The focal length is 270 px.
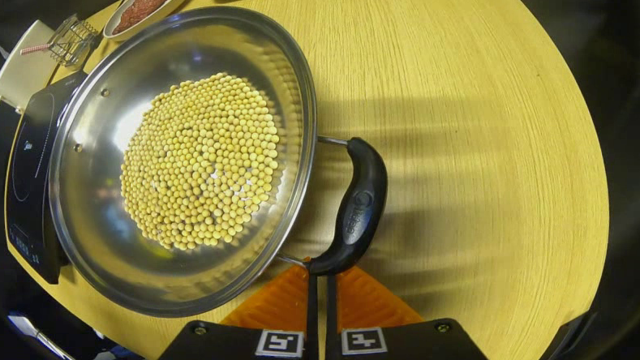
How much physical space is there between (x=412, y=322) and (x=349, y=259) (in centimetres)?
5.0

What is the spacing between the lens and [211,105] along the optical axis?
0.213m

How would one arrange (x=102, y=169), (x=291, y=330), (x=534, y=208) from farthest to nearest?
(x=102, y=169)
(x=534, y=208)
(x=291, y=330)

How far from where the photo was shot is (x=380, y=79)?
0.696 ft

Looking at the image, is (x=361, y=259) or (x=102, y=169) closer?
(x=361, y=259)

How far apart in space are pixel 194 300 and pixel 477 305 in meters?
0.205

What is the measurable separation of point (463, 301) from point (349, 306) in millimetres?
126

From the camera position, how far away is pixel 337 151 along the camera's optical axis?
0.656 feet

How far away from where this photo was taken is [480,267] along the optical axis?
0.166 meters

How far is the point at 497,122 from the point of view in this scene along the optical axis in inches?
7.39

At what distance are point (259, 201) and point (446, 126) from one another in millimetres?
165

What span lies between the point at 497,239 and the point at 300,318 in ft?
0.549

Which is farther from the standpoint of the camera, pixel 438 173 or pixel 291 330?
pixel 438 173

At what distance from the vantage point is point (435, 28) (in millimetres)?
217

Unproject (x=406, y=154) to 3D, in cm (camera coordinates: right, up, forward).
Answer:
(6.8, 2.2, 19.5)

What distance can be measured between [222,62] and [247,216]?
15.9 centimetres

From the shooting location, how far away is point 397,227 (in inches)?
7.24

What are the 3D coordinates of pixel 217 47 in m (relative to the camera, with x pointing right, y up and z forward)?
(-0.095, 0.136, 0.197)

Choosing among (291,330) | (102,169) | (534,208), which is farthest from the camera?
(102,169)

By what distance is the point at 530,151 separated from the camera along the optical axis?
0.177 m

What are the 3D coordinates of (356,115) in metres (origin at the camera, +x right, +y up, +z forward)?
(0.031, 0.060, 0.208)

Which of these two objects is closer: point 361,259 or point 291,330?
point 291,330

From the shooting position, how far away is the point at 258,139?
199 millimetres
